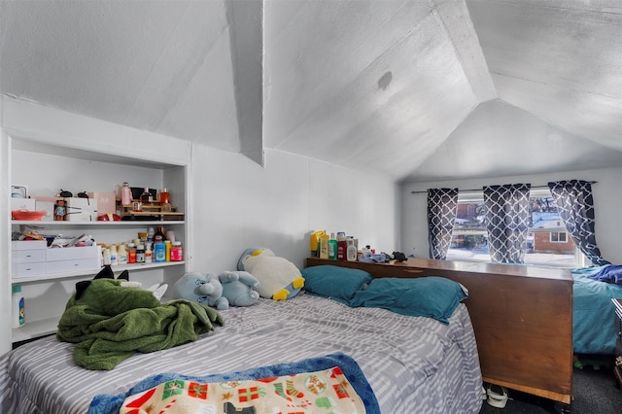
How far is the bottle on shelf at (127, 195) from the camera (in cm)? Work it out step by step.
Edge pixels: (125, 181), (126, 205)
Actual span ~ 15.0 cm
Span in the image = sqrt((126 - 125)**2 + (205 - 181)**2) = 24 px
Focal length ~ 320 px
Distance from the camera = focal length * actual span / span in the image = 320 * 15.0 / 24 = 200.0 cm
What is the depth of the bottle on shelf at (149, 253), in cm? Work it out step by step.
Edge pixels: (148, 241), (148, 263)
Actual span ~ 14.0 cm
Span in the image = 263 - 241 = 22 px
Distance from the camera = focal length * actual span / span in the image = 320 * 14.0 / 22 = 203.6 cm
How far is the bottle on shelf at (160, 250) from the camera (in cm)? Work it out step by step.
Edge pixels: (159, 235), (159, 262)
Actual span ~ 18.2 cm
Span in the image = 262 - 235 = 27 px
Distance from the camera = focal length * actual span / span in the image = 320 * 18.2 / 27 = 215.7 cm
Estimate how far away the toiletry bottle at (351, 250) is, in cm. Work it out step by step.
Edge pixels: (352, 237), (351, 261)
Actual span ~ 20.1 cm
Span in the image = sqrt((352 - 351)**2 + (261 - 237)**2) = 24 px
Distance from the camera = focal length * actual span / span in the image = 320 * 20.1 / 24 = 268.0 cm
